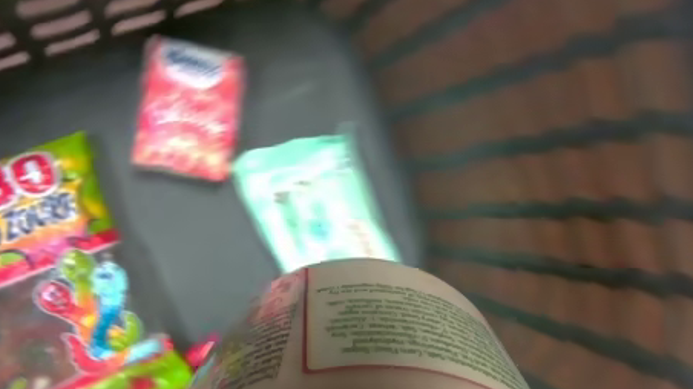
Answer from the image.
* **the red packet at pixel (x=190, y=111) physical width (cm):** 5.5
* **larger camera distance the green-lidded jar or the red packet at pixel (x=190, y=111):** red packet
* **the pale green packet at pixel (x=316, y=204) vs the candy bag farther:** pale green packet
